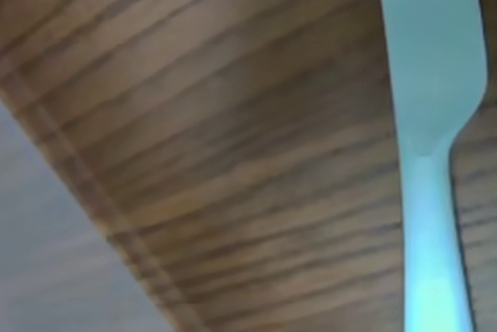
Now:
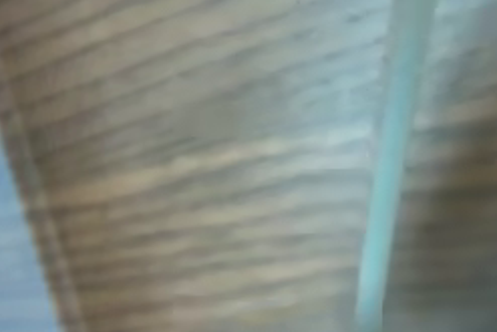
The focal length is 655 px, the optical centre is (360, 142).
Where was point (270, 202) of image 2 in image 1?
[356, 194]
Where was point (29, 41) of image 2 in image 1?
[31, 61]
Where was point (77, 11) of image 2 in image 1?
[74, 17]
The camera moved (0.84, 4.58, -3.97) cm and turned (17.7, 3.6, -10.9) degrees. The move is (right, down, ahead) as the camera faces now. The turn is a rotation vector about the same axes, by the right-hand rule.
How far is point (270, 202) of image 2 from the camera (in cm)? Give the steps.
Same point in image 1: (356, 194)
Lens distortion: small
Corrected for the turn = (356, 194) rotated by (-17.7, -3.6, 10.9) degrees = (282, 403)
Disparity in y = 403 - 202 = 201 px
Pixels from centre = 403 - 142 = 261 px
Depth = (focal length · move down - pixels from centre · move ahead) / disparity = (655 · 4.58 - 261 · (-3.97)) / 201 = (2999.9 - (-1036.17)) / 201 = 4036.07 / 201 = 20.1 cm
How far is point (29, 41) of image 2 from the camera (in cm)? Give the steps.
Same point in image 1: (31, 61)
Lens distortion: small
Corrected for the turn = (31, 61) rotated by (-17.7, -3.6, 10.9) degrees = (-18, 197)
Disparity in y = 197 - 41 = 156 px
Pixels from centre = 197 - 142 = 55 px
Depth = (focal length · move down - pixels from centre · move ahead) / disparity = (655 · 4.58 - 55 · (-3.97)) / 156 = (2999.9 - (-218.35)) / 156 = 3218.25 / 156 = 20.6 cm
